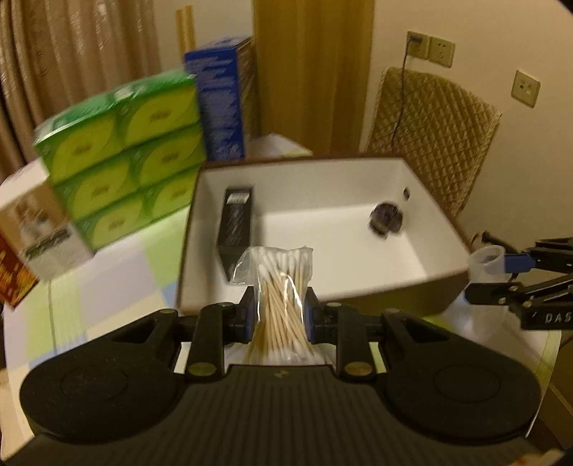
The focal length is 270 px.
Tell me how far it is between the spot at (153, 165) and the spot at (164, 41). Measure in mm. roughly 889 mm
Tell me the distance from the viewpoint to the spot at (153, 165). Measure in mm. roughly 396 mm
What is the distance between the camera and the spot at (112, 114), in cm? roughly 29.8 cm
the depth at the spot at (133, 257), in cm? roughly 40.6 cm
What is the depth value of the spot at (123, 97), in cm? roughly 29.7 cm
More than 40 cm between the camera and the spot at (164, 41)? yes
